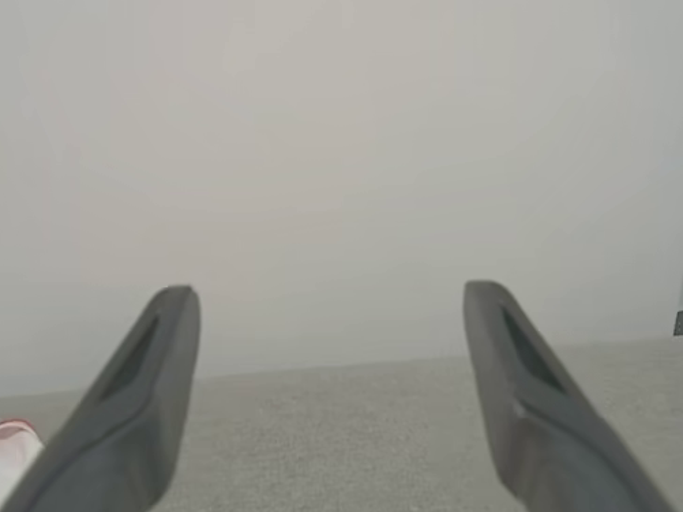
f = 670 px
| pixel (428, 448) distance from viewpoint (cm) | 39.9 |
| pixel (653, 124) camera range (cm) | 69.9 |
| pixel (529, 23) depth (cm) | 64.2 |
